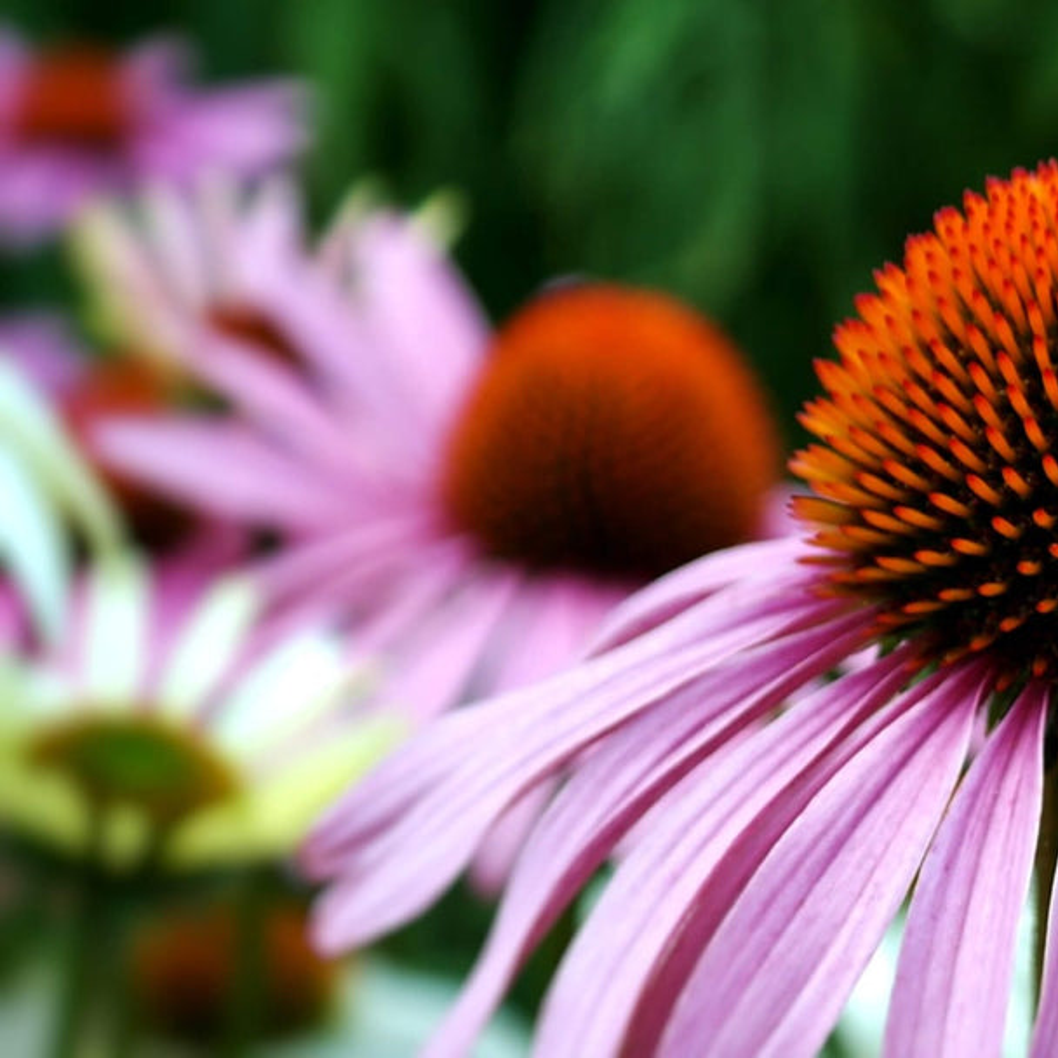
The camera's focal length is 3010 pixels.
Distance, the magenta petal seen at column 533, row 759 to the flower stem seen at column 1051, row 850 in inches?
Approximately 1.1in
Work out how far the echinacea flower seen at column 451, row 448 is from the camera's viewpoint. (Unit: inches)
Approximately 10.8in
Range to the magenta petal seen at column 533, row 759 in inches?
Approximately 6.3in
